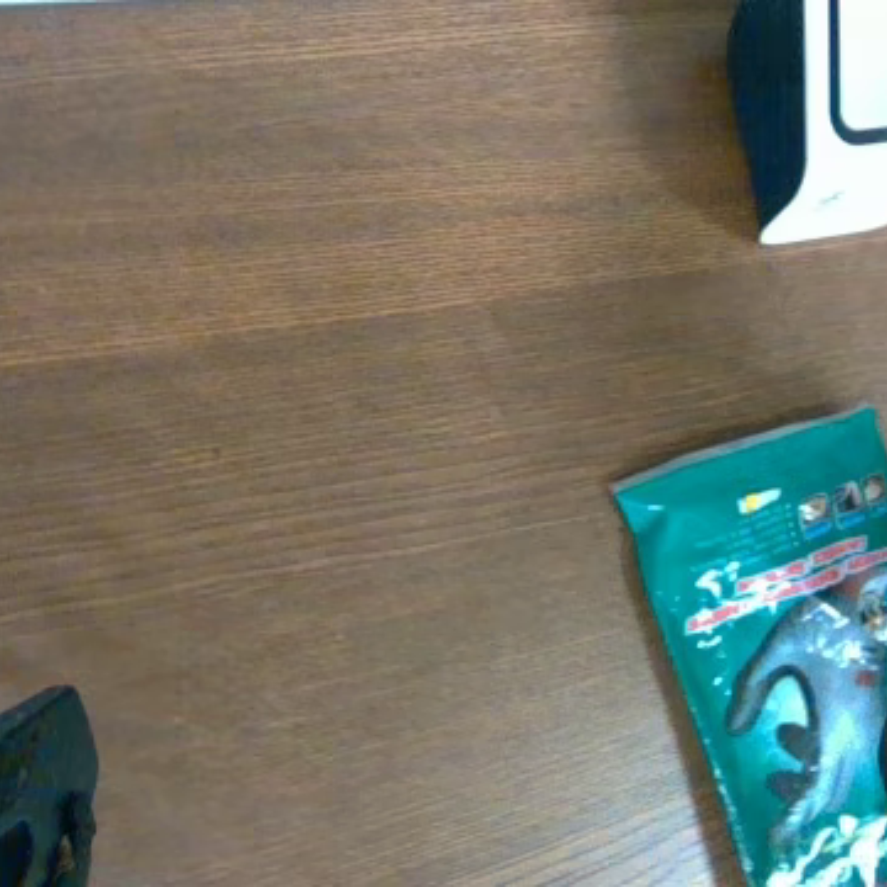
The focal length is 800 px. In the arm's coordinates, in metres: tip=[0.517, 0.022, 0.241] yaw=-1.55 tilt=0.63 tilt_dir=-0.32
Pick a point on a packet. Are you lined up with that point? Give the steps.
Packet: at (767, 518)
Where the gripper would land if lowered vertically: (348, 596)
Gap right in the image ≈ 0.189 m
Gap up in the image ≈ 0.035 m
Image right, in the arm's axes = (cos(yaw), sin(yaw)) = (cos(-1.55), sin(-1.55)) = (0.021, -1.000)
Image up, in the arm's axes = (-sin(yaw), cos(yaw)) = (1.000, 0.021)
Move = gap right · image right + gap up · image up = 0.189 · (0.021, -1.000) + 0.035 · (1.000, 0.021) = (0.039, -0.188) m
Target = tip + move = (0.517, 0.022) + (0.039, -0.188) = (0.556, -0.166) m
Length of the move = √(0.039² + (-0.188)²) = 0.192 m
Lined up (within 0.02 m)? 0.192 ≥ 0.02, so no
